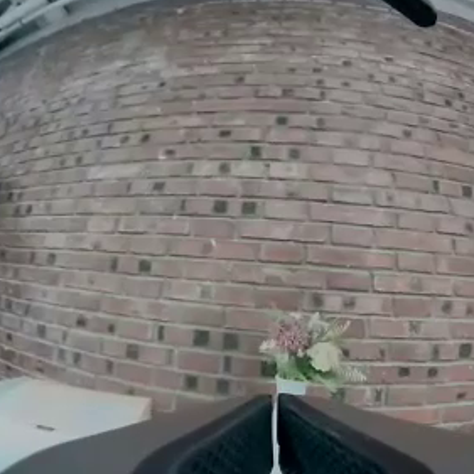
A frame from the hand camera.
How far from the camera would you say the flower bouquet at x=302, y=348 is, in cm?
38.7

